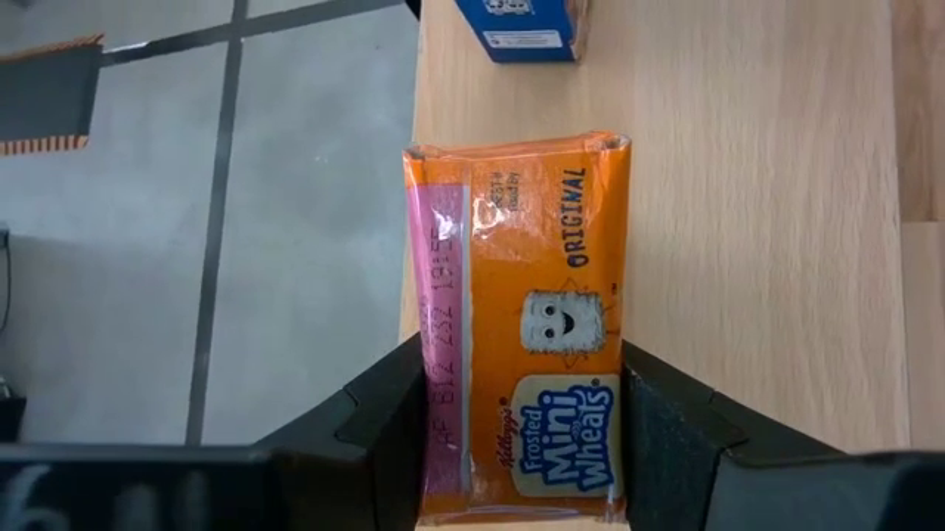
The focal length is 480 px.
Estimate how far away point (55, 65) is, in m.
2.141
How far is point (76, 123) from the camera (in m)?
2.030
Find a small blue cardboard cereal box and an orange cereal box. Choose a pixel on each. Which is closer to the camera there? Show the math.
Small blue cardboard cereal box: at (529, 30), depth ≈ 19.3 cm
Orange cereal box: at (517, 205), depth ≈ 8.0 cm
Comparison: 8.0 < 19.3
Answer: orange cereal box
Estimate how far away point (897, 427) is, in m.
0.156
